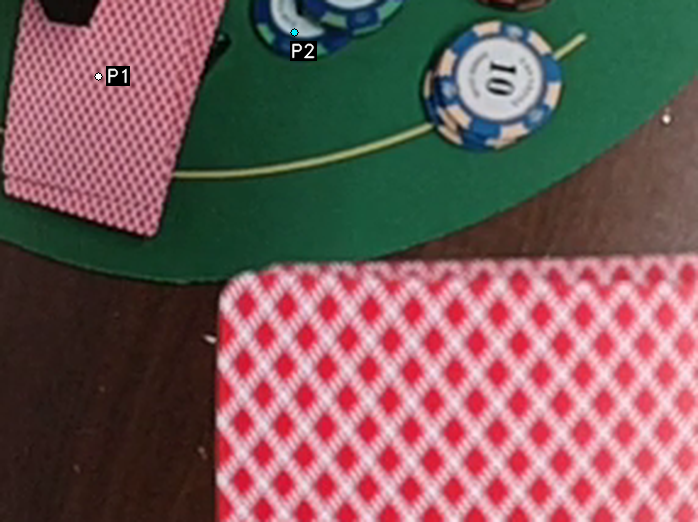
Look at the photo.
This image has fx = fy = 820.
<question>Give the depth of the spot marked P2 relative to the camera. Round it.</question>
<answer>It's about 28 centimetres away.</answer>
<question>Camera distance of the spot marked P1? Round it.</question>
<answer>27 centimetres from the camera.</answer>
